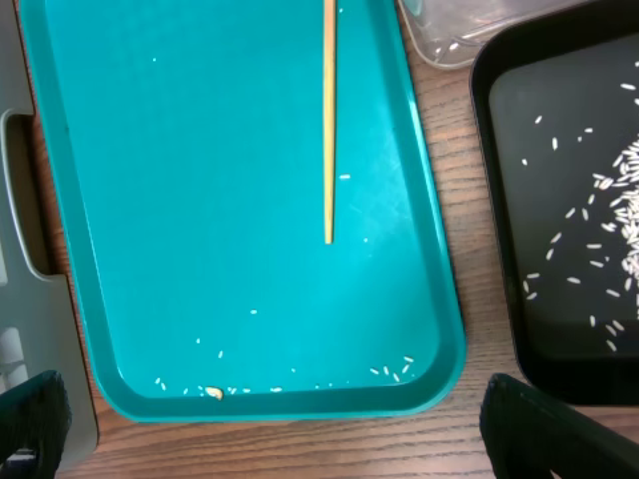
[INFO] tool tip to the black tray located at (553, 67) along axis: 178 millimeters
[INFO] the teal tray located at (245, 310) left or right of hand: Left
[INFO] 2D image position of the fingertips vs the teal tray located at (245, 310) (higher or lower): Lower
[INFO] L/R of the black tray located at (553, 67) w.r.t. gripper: Right
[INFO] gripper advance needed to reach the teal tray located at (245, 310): 197 millimeters
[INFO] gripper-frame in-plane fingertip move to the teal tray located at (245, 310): Left by 22 millimeters, down by 111 millimeters
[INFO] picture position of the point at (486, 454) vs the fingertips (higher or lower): Lower
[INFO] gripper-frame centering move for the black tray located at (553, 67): Right by 150 millimeters, up by 59 millimeters
